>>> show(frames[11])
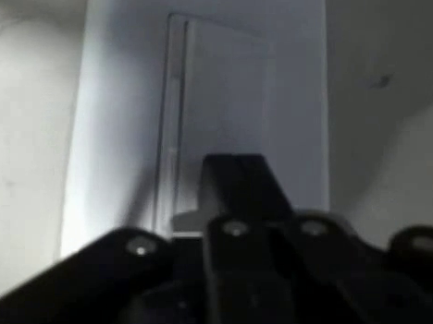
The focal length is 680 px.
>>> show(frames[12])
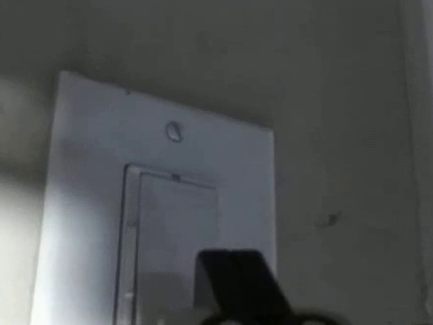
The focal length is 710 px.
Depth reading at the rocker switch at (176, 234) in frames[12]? 0.225 m
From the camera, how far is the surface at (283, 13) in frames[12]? 0.290 m
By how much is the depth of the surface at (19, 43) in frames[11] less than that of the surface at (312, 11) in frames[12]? 0.125 m
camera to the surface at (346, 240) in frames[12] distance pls 0.263 m
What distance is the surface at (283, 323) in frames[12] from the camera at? 0.134 m
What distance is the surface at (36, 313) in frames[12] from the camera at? 0.193 m
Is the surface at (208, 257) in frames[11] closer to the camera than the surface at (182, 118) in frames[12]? Yes
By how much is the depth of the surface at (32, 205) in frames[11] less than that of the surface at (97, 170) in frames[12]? 0.052 m
